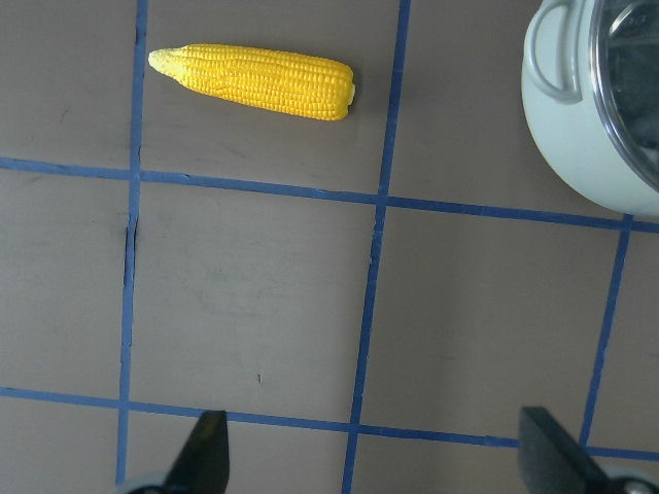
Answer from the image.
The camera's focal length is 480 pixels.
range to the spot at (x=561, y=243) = 47 cm.
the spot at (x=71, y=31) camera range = 45 cm.
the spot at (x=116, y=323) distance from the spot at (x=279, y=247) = 19 cm.
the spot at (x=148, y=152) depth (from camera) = 46 cm.
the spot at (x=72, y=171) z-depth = 46 cm.
